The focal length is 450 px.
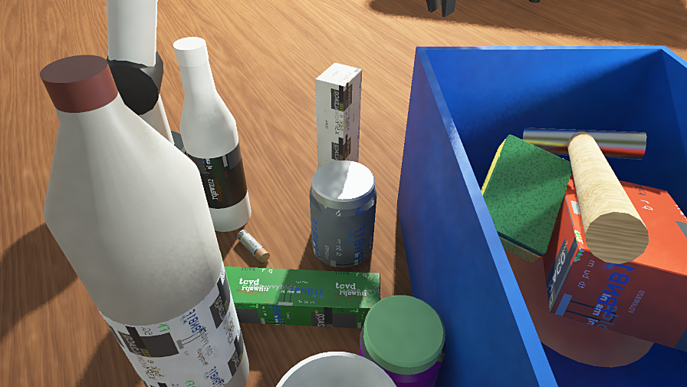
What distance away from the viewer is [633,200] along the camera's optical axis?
0.398 meters

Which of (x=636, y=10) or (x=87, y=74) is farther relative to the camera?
(x=636, y=10)

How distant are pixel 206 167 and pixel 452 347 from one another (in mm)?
317

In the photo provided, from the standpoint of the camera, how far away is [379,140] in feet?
2.348

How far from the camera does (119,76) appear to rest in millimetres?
527

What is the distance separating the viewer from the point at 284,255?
1.756 ft

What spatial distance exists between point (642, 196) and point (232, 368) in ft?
1.291

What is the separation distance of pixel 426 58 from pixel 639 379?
36.5 cm

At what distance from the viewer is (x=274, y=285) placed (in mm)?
458

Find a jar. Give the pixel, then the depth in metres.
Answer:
(404, 340), 0.331 metres

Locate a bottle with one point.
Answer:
(212, 138)

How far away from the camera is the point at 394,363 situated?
0.319m

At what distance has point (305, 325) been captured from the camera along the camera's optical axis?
46.3cm

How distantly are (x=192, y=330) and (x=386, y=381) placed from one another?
0.452 feet

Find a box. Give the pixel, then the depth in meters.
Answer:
(303,296), 0.448 meters

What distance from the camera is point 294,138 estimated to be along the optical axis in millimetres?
717

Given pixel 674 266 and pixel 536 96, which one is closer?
pixel 674 266

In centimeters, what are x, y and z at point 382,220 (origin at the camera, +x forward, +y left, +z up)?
(58.0, -5.0, -3.5)

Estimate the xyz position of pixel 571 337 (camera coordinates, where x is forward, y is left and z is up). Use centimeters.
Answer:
(40.4, -20.6, -13.0)
